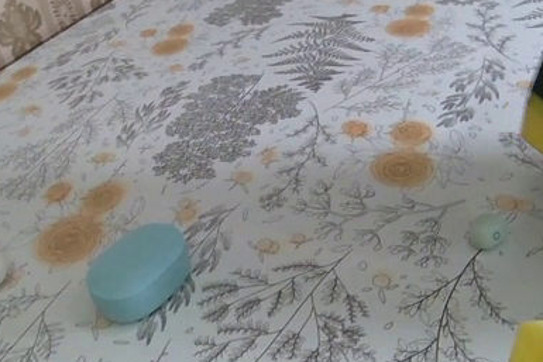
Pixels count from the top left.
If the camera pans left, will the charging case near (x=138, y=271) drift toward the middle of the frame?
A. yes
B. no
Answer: A
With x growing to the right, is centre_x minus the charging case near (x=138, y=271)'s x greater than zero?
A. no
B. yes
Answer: B
